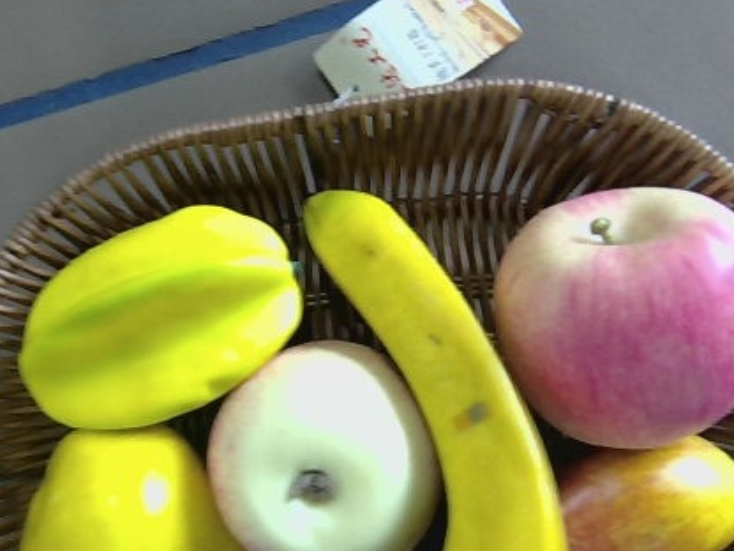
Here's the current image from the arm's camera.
**Question:** Give me the range from the camera to the point at (122, 419). Answer in cm. Digits only.
**Answer:** 26.4

**Question:** Estimate depth: the point at (281, 66). Answer in cm. Digits only.
**Answer:** 33.4

**Question:** Where along the depth axis is the point at (540, 67), counting from the camera (cm)? Digits only.
**Answer:** 33.1

**Question:** State how much farther from the camera the point at (678, 172) is than the point at (454, 460). Answer in cm. Digits only.
**Answer:** 4.8

**Question:** Can you tell how far the point at (355, 315) is from the camera (cm)? Digits only.
**Answer:** 31.9

**Question:** In this picture, how far from the camera is the point at (103, 331) (cm)? Digits only.
**Answer:** 26.5

**Question:** The point at (122, 419) to the point at (678, 172), how far (cm)? Digits only.
**Answer:** 20.7

**Question:** Estimate the true distance between the point at (103, 331) and the point at (281, 66). Answer in cm. Digits only.
**Answer:** 13.5

